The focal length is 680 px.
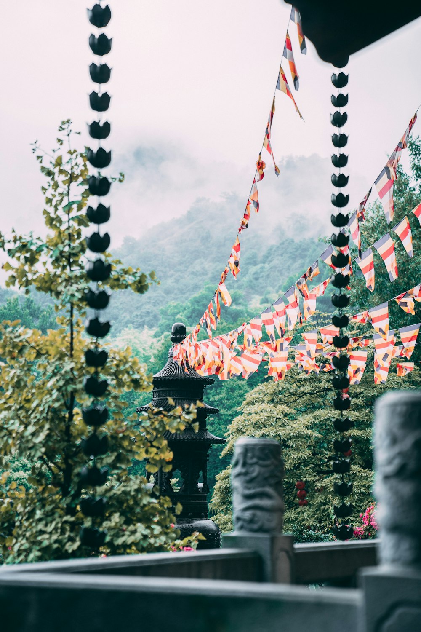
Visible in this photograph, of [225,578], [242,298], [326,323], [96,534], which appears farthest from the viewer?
[242,298]

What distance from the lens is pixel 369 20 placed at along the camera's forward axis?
11.7 feet

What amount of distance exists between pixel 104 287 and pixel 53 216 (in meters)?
0.78

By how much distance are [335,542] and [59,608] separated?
2181 mm

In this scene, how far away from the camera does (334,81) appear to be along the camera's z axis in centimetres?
592

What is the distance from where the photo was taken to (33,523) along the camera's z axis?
4.41m

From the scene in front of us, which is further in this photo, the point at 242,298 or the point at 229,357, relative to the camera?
the point at 242,298

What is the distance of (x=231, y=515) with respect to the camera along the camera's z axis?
792 inches

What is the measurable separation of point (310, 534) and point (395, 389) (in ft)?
15.1

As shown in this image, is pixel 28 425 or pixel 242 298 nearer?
pixel 28 425

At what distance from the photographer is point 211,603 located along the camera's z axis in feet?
7.27

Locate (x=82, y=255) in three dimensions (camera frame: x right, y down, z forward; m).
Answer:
(-0.94, -0.44, 5.01)

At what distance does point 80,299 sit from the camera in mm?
4742

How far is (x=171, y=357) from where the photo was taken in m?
14.6

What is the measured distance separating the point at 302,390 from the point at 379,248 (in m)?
13.0

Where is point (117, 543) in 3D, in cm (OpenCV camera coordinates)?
(-58, 141, 424)

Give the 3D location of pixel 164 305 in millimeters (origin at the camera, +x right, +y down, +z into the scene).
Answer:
(-5058, -1178, 75125)

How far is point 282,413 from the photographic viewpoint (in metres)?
19.3

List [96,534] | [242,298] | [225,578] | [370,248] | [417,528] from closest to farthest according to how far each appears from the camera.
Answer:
[417,528]
[225,578]
[96,534]
[370,248]
[242,298]

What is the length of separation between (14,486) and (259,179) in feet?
13.3

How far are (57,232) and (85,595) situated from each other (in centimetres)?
308

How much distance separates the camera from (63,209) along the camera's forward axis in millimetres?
5035

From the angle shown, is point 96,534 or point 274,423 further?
point 274,423
